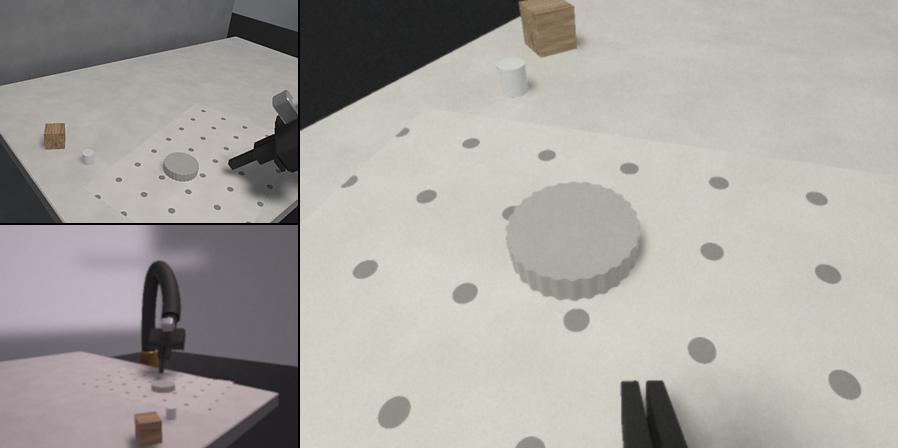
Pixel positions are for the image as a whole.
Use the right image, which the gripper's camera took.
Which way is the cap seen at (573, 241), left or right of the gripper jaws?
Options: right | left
left
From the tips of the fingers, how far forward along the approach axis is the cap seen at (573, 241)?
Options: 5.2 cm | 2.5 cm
5.2 cm
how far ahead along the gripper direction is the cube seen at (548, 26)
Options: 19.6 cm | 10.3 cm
19.6 cm
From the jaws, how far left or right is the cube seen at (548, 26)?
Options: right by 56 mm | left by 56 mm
left by 56 mm
